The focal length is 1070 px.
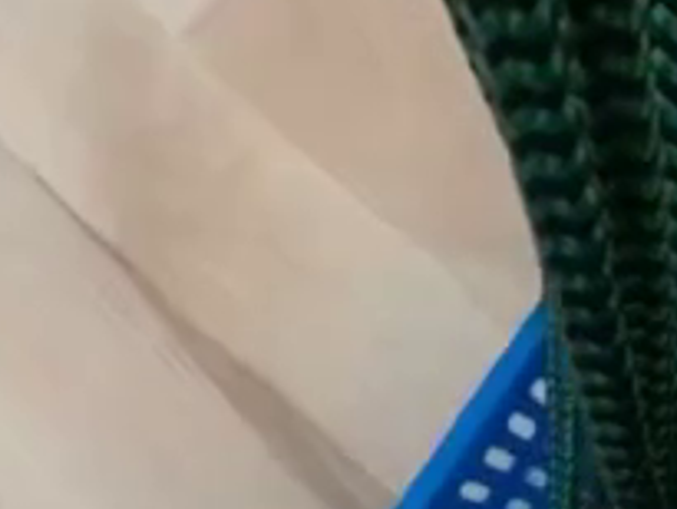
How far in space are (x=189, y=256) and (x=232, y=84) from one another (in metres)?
0.042

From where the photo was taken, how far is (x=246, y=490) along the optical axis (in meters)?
0.240

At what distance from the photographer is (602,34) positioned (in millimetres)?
62

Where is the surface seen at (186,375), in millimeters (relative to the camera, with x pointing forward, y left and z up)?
(251, 33, -28)

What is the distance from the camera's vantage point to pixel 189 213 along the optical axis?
26.1 cm

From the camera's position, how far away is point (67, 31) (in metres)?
0.284

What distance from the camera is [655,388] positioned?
0.235 feet

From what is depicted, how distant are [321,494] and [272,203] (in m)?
0.067

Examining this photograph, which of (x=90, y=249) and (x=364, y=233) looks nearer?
(x=364, y=233)

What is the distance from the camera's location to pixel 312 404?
0.785 ft

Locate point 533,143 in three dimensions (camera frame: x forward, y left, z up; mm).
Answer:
(64, -12, 7)

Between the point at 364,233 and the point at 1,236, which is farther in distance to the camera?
the point at 1,236

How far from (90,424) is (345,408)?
60 mm

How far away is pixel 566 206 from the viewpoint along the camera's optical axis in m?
0.066

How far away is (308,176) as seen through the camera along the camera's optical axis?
25.3 centimetres

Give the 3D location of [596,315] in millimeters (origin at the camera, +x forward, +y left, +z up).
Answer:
(69, -17, -4)

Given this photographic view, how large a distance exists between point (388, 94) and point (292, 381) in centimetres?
6.9

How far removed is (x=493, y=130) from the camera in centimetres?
24.1

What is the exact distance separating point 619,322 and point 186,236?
197 mm
